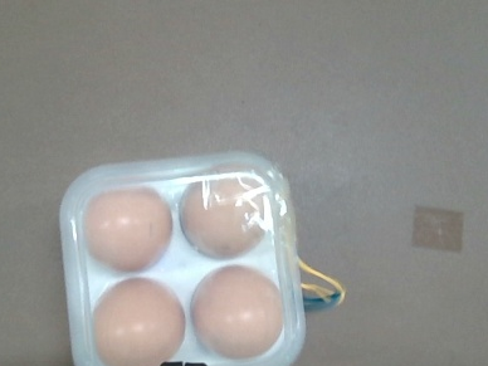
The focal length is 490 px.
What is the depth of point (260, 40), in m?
0.280
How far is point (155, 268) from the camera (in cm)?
22.6
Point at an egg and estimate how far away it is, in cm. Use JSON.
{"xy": [237, 308], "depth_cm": 20.8}
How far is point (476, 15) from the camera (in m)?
0.294
